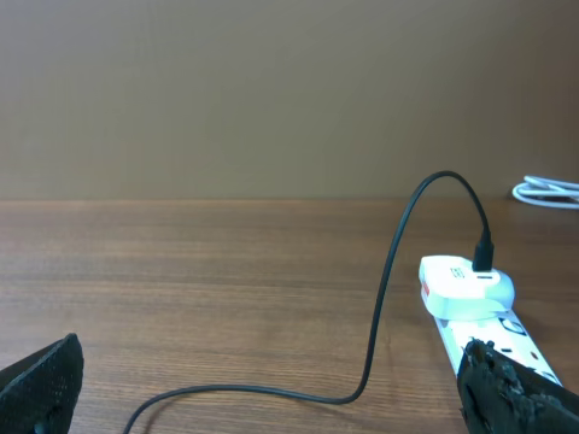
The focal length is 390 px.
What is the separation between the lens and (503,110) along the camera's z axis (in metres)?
0.564

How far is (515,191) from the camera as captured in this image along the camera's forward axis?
1.967ft

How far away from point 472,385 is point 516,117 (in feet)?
1.909

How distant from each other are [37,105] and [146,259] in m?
0.329

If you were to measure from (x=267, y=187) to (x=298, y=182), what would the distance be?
51 mm

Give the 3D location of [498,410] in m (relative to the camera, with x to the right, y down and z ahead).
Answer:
(0.043, 0.039, 0.081)

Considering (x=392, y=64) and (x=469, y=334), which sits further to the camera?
(x=392, y=64)

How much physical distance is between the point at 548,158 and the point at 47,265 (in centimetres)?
70.6

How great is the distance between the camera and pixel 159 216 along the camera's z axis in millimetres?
585

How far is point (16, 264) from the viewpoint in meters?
0.470

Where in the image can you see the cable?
(376, 314)

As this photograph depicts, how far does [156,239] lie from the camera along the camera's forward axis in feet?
1.716

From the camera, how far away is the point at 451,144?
58.9cm

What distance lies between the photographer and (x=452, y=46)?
1.737 ft

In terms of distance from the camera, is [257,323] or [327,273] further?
[327,273]

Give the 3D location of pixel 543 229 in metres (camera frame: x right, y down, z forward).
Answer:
(0.329, 0.016, 0.521)

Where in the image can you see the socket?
[468,289]

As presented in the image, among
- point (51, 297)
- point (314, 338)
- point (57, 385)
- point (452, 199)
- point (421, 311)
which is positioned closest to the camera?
point (57, 385)

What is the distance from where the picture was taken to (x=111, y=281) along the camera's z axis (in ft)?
1.427
